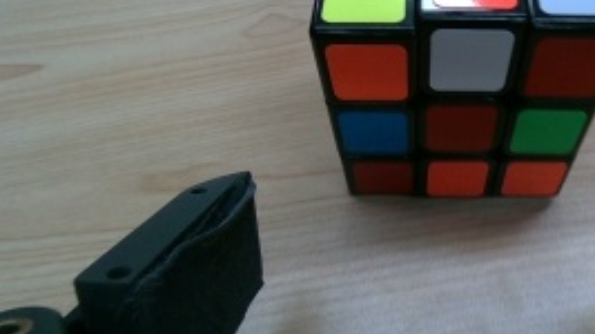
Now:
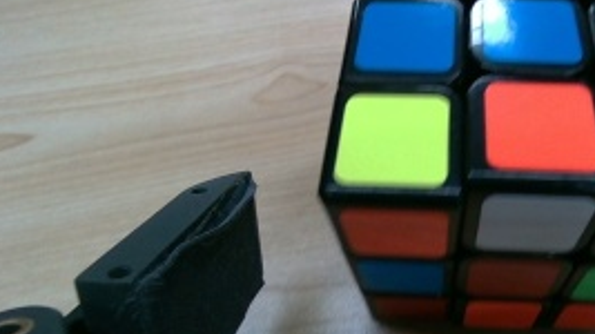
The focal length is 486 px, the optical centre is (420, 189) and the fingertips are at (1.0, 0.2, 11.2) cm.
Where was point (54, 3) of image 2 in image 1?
out of view
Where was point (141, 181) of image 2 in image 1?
[145, 99]
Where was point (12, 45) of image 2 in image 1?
out of view
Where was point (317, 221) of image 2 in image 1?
[302, 124]
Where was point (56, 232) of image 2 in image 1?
[72, 140]
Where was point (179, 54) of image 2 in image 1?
out of view
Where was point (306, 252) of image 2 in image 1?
[294, 149]
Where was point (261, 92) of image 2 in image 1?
[250, 28]
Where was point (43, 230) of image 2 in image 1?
[59, 138]
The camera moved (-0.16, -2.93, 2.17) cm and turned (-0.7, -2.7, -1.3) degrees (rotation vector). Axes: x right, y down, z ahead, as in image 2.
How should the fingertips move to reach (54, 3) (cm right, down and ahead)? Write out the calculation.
Same point in image 1: out of view, so can't triangulate
Depth by eye ≈ 16.9 cm
Right of the camera ≈ -12.9 cm
Down from the camera ≈ -6.6 cm
Offset = (right, down, depth) - fingertips = (-12.9, -6.6, 16.9) - (1.0, 0.2, 11.2) = (-13.9, -6.8, 5.7) cm
If I closed now, would that point be between the fingertips? no
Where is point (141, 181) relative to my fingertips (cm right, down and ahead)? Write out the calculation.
Same point in image 1: (145, 99)
Lens distortion: small
Without the rotation = (145, 99) rotated by (0.7, 2.7, 1.3) degrees = (176, 89)
Shift in y = 89 - 181 = -92 px
Pixels from centre = 89 - 189 = -100 px
Depth = (focal length * move down - pixels from centre * move ahead) / shift = (486 * (-2.93) - (-100) * 2.17) / (-92) = (-1423.98 - (-217)) / (-92) = -1206.98 / (-92) = 13.1 cm
Right of the camera = (x - centre x) * depth / focal length = (141 - 420) * 13.1 / 486 = -7.5 cm
Down from the camera = (y - centre y) * depth / focal length = (181 - 189) * 13.1 / 486 = -0.2 cm
Offset = (right, down, depth) - fingertips = (-7.5, -0.2, 13.1) - (1.0, 0.2, 11.2) = (-8.5, -0.4, 1.9) cm
If I closed now, would that point be between the fingertips? no
